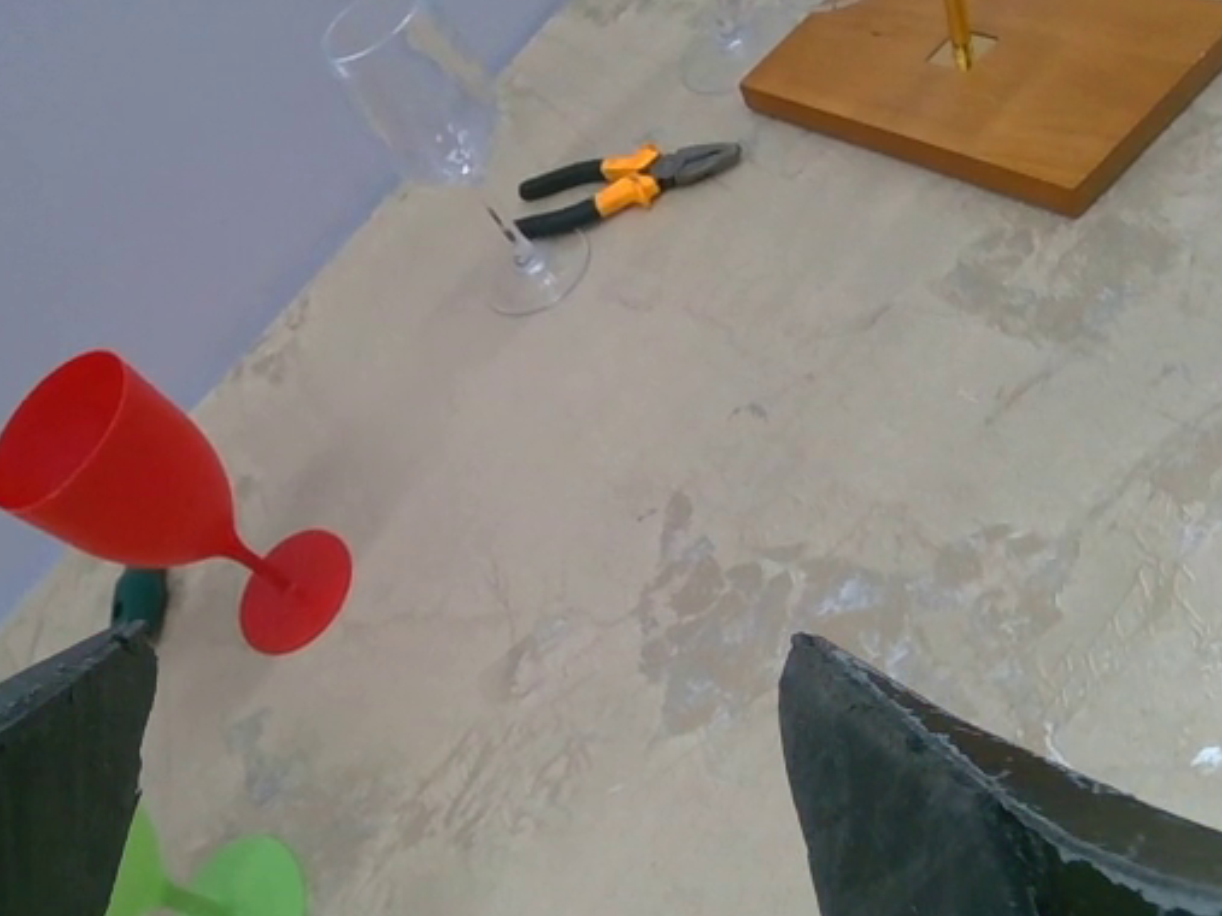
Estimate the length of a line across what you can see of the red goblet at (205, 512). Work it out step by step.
Physical size ≈ 18.3 cm
Edge pixels: (17, 409), (346, 590)
Size in pixels = sqrt((346 - 17)^2 + (590 - 409)^2) = 376 px
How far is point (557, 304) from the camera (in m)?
0.59
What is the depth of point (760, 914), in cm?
36.7
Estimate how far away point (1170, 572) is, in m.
0.36
